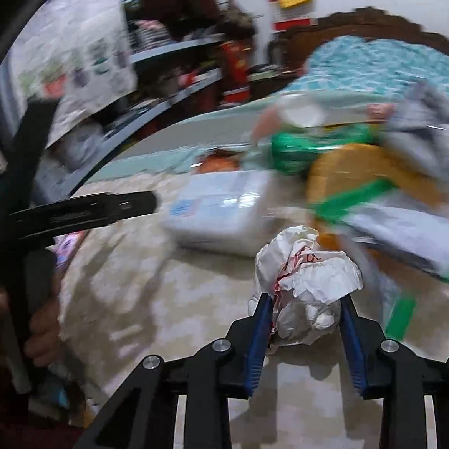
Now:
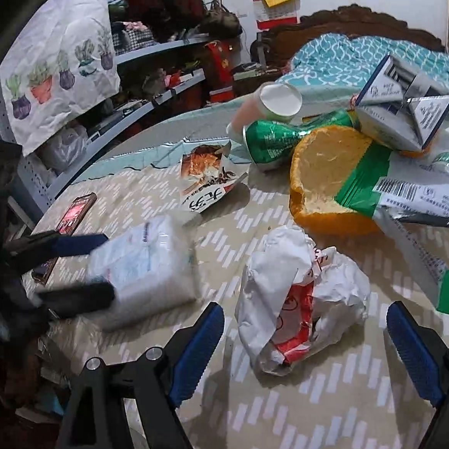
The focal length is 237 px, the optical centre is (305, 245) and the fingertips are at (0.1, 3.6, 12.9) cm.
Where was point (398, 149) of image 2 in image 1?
[419, 173]
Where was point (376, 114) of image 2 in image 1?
[401, 140]
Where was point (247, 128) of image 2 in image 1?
[272, 140]
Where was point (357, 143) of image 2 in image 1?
[380, 163]
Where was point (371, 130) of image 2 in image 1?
[396, 151]
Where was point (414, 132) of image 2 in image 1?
[436, 159]
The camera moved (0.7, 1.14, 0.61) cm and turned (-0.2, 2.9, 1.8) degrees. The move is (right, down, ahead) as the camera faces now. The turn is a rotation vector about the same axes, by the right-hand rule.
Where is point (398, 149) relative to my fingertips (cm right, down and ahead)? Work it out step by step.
Same point in image 1: (419, 173)
Lens distortion: too large to triangulate
Estimated depth ≈ 14.0 cm
Right of the camera ≈ 6.2 cm
Down from the camera ≈ -6.4 cm
Offset = (right, down, depth) − fingertips = (6.2, -6.4, 14.0) − (0.1, 3.6, 12.9) = (6.1, -10.0, 1.1) cm
Between the fingers? no
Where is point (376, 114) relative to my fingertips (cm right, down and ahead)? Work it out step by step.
Same point in image 1: (401, 140)
Lens distortion: too large to triangulate
Estimated depth ≈ 11.1 cm
Right of the camera ≈ 3.9 cm
Down from the camera ≈ -7.2 cm
Offset = (right, down, depth) − fingertips = (3.9, -7.2, 11.1) − (0.1, 3.6, 12.9) = (3.8, -10.8, -1.8) cm
Between the fingers? no
